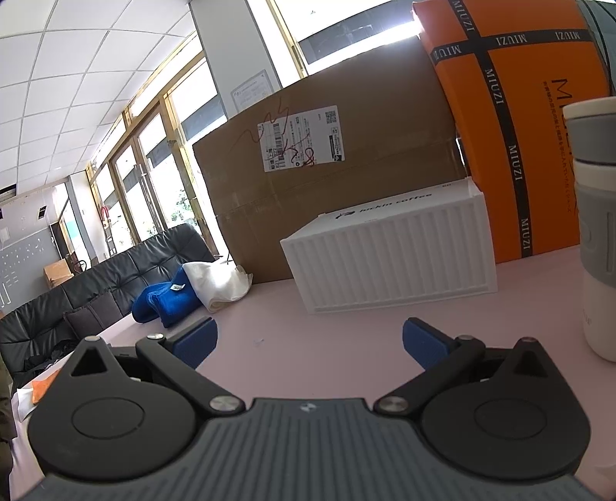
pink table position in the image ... (270, 308)
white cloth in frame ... yes
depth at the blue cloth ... 44.6 centimeters
